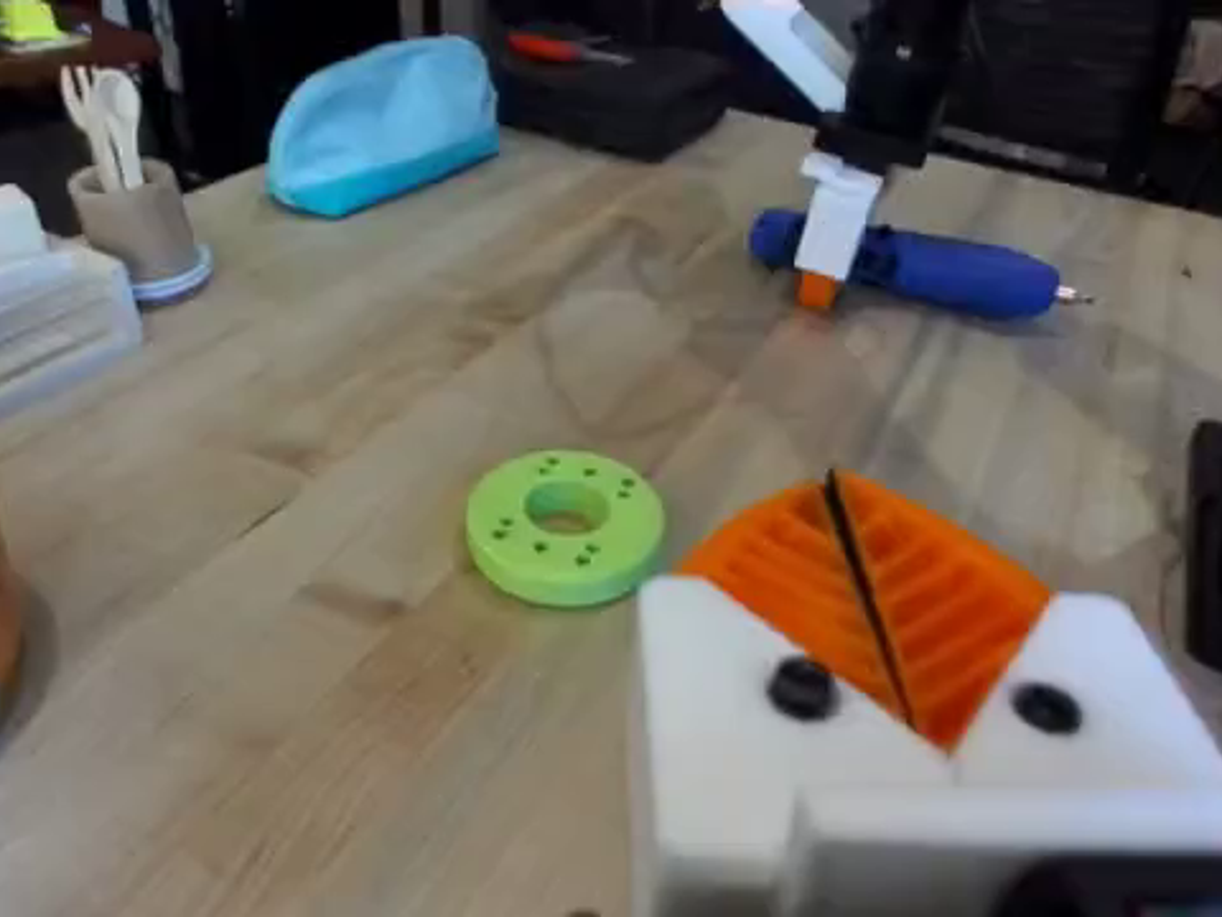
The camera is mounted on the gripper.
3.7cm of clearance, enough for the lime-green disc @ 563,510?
no
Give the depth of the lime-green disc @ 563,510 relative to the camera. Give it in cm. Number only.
43.2
